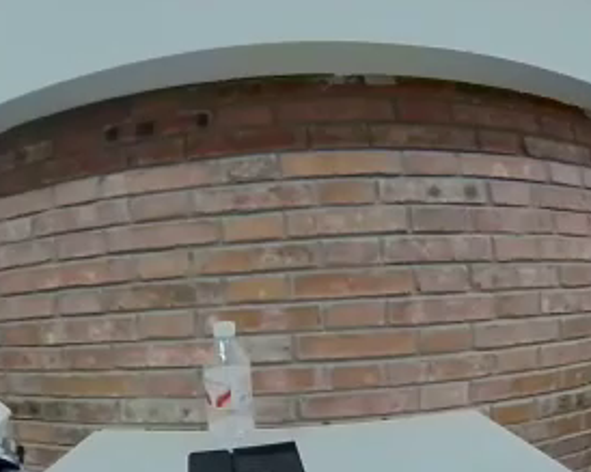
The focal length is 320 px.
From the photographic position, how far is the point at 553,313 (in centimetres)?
65.2

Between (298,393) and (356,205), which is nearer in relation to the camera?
(298,393)

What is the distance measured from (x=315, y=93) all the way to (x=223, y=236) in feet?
1.16

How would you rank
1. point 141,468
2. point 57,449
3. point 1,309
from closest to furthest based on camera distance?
1. point 141,468
2. point 57,449
3. point 1,309

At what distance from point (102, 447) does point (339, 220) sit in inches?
24.99

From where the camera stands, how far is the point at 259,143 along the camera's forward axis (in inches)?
26.08

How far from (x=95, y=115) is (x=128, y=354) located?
20.97 inches

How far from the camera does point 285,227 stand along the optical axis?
636 millimetres

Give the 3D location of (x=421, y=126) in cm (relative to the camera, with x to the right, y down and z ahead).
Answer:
(26.6, -23.8, 69.4)

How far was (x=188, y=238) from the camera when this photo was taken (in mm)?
620

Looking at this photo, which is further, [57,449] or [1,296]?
[1,296]

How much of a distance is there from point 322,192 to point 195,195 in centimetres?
24.8

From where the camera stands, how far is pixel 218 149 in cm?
65.5

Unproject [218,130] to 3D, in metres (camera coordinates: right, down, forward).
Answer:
(-0.150, -0.219, 0.662)

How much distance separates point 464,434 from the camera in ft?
1.59

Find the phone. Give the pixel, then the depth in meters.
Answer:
(249,464), 0.275 meters

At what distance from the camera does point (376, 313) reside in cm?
61.9

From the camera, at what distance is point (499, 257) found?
66.0 cm
